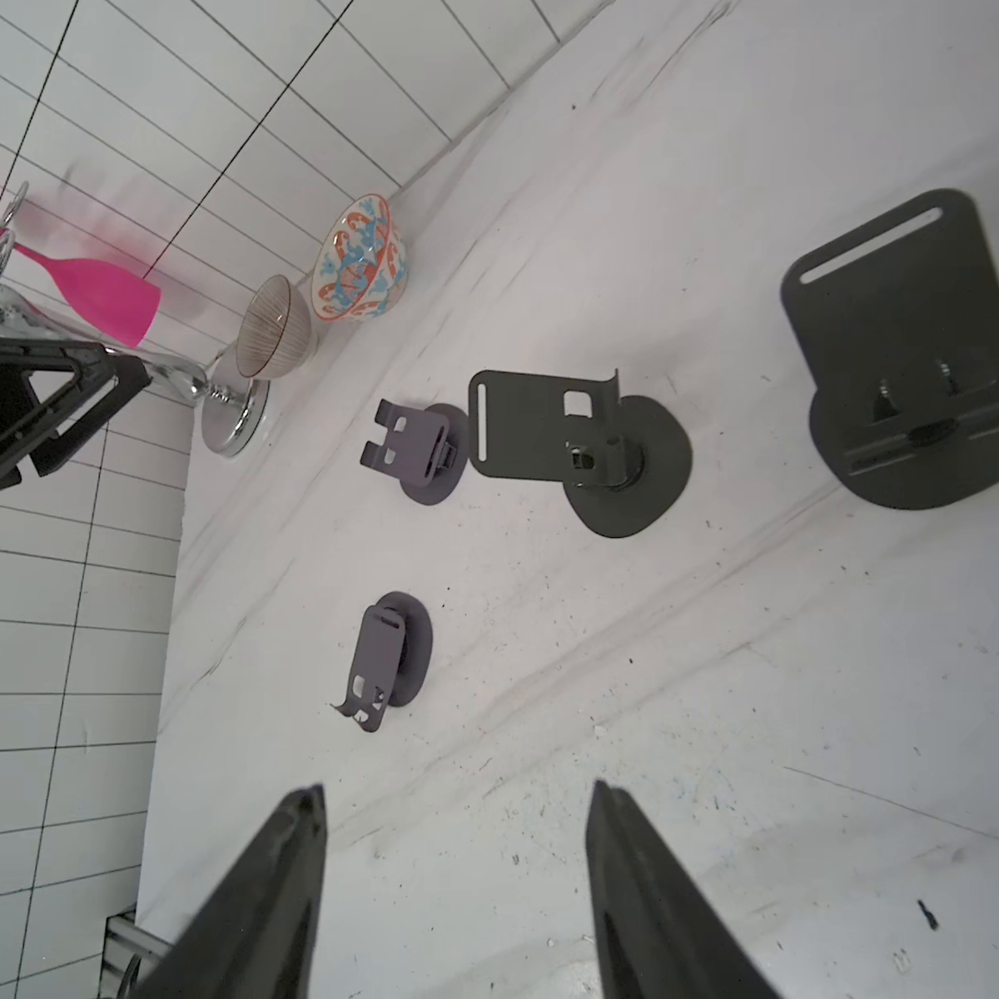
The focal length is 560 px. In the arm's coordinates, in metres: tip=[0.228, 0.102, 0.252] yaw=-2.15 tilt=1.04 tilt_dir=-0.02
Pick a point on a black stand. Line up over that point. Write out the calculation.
Black stand: at (564, 431)
Where the gripper would land: (799, 761)
Gap right in the picture: about -0.066 m
Gap up in the picture: about 0.150 m
Picture right, in the arm's axes = (cos(yaw), sin(yaw)) = (cos(-2.15), sin(-2.15)) = (-0.547, -0.837)
Picture up, in the arm's axes = (-sin(yaw), cos(yaw)) = (0.837, -0.547)
Move = gap right * picture right + gap up * picture up = -0.066 * (-0.547, -0.837) + 0.150 * (0.837, -0.547) = (0.162, -0.027) m
Goal = tip + move = (0.228, 0.102) + (0.162, -0.027) = (0.390, 0.075) m
Distance to move = sqrt(0.162^2 + (-0.027)^2) = 0.164 m
Lined up before moving (within 0.02 m)? 0.164 >= 0.02, so no
